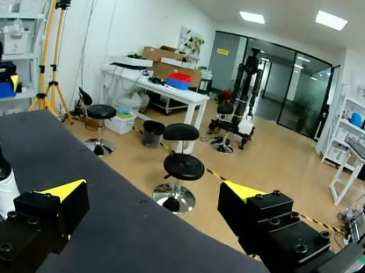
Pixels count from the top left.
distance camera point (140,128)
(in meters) 2.722 meters
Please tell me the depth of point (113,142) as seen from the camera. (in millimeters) 2168 millimeters
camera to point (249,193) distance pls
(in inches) 3.6 inches
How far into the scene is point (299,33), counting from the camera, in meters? 3.425 meters
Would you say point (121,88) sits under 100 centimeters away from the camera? no
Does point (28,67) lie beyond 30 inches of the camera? yes
